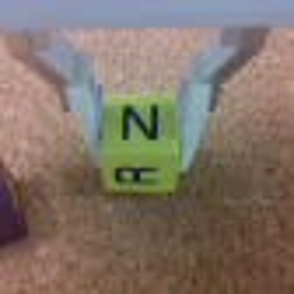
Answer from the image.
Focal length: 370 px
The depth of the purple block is 16.8 centimeters.
